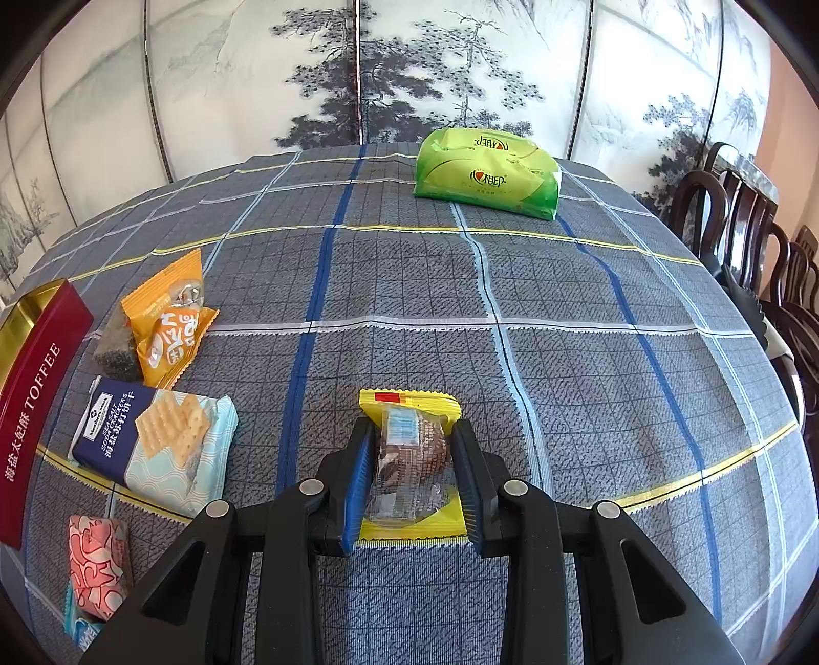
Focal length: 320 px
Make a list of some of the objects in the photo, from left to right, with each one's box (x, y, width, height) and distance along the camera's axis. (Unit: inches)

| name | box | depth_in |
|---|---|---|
| orange snack packet | [121, 249, 98, 140] | 5.3 |
| green tissue pack | [414, 127, 148, 93] | 9.4 |

